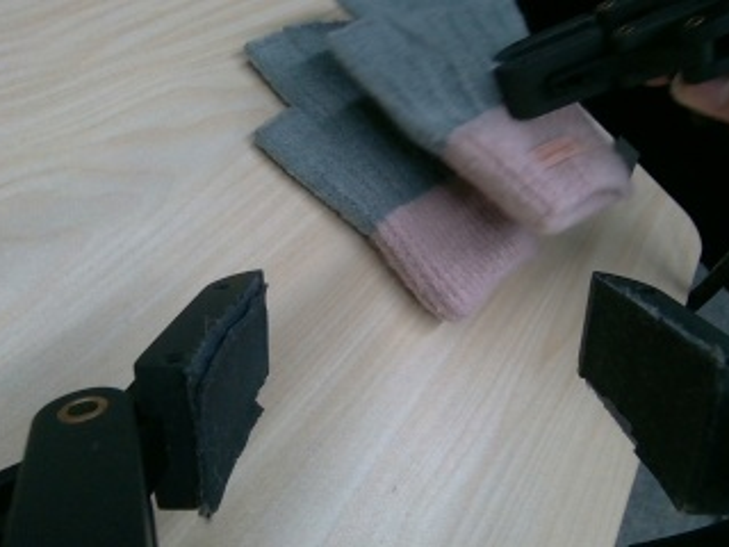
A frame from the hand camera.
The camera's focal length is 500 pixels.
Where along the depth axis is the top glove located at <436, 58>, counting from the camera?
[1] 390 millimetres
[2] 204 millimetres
2
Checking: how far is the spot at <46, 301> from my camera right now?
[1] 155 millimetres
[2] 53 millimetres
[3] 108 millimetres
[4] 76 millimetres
1
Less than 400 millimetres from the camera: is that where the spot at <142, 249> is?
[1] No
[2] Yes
2
